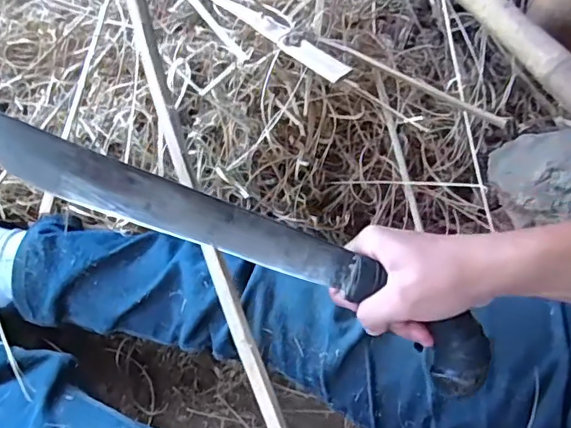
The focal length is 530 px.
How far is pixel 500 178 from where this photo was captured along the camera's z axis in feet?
2.33

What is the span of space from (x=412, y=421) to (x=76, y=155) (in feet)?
1.13

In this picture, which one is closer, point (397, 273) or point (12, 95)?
point (397, 273)

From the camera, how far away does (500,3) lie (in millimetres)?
694

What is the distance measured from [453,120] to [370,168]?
0.13 metres

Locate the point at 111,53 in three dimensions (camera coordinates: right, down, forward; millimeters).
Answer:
(-229, -211, 686)

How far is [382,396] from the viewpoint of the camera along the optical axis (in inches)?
18.25

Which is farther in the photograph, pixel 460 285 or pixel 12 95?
pixel 12 95

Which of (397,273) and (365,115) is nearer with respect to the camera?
(397,273)

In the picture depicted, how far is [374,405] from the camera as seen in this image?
0.47 meters

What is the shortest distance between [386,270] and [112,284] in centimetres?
33.3

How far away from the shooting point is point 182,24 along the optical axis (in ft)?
2.34

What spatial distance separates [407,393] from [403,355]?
33 millimetres

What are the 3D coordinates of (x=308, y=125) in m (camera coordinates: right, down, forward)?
(0.030, -0.118, 0.713)

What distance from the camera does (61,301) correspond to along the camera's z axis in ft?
2.02

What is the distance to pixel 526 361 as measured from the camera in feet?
1.44

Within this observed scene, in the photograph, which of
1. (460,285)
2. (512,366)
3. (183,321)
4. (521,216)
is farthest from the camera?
(521,216)

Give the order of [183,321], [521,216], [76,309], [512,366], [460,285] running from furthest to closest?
[521,216] > [76,309] > [183,321] > [512,366] > [460,285]

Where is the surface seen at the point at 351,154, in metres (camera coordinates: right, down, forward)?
(0.089, -0.080, 0.729)

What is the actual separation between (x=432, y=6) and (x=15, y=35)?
0.63 meters

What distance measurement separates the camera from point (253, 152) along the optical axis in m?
0.66

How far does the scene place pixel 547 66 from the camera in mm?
642

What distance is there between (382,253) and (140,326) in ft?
1.05
